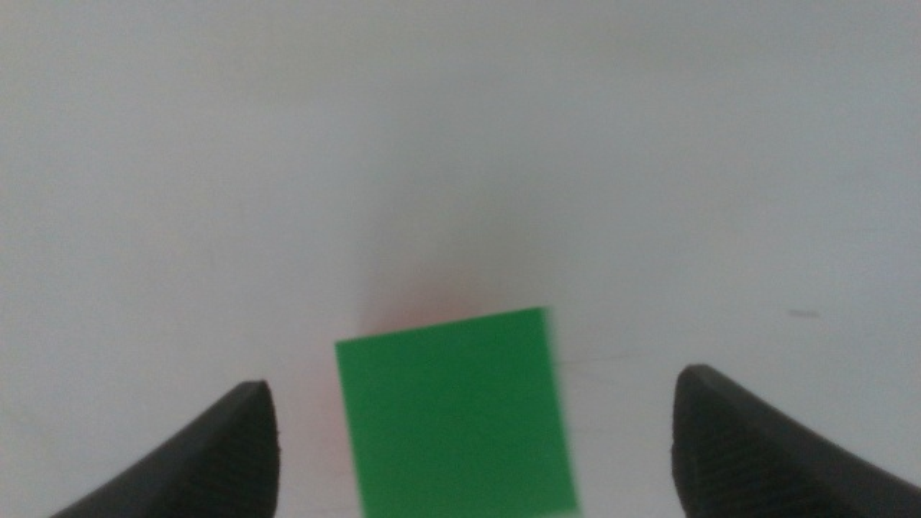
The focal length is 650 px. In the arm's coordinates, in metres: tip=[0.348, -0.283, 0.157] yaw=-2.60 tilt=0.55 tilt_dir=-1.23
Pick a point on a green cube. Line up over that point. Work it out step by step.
Green cube: at (454, 417)
Spot straight below the gripper: (473, 411)
Error right in the picture ≈ -0.004 m
Error up in the picture ≈ -0.001 m
Picture right, in the arm's axes = (cos(yaw), sin(yaw)) = (cos(-2.60), sin(-2.60)) = (-0.857, -0.516)
Picture up, in the arm's axes = (-sin(yaw), cos(yaw)) = (0.516, -0.857)
Move = error right × picture right + error up × picture up = -0.004 × (-0.857, -0.516) + (-0.001) × (0.516, -0.857) = (0.003, 0.003) m
Target = tip + move = (0.348, -0.283) + (0.003, 0.003) = (0.351, -0.280) m
Length of the move = √(0.003² + 0.003²) = 0.004 m
Already lined up (within 0.02 m)? 0.004 < 0.02, so yes
